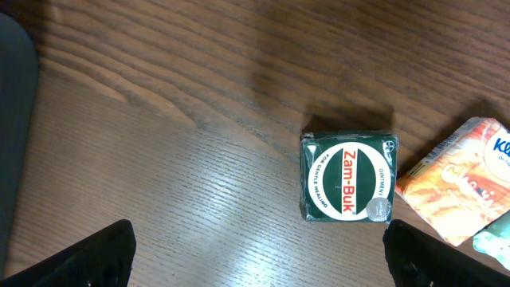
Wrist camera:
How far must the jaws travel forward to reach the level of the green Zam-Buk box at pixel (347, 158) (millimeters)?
80 mm.

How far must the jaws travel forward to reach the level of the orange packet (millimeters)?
66 mm.

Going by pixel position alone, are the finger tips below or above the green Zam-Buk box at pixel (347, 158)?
Below.

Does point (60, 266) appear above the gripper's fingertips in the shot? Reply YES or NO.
NO.

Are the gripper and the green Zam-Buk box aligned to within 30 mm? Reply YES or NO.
NO.

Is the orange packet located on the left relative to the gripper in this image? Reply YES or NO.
NO.

